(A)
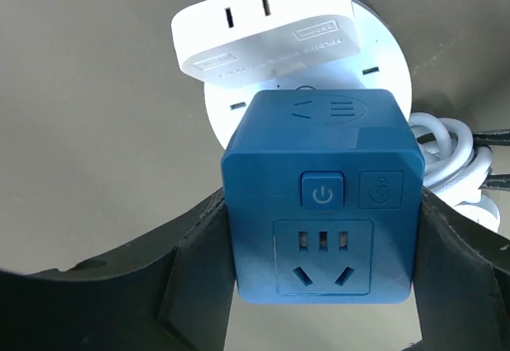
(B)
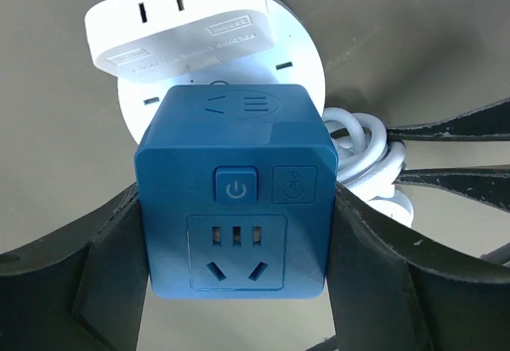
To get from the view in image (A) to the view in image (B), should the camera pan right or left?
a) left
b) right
b

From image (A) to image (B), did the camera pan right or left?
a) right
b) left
a

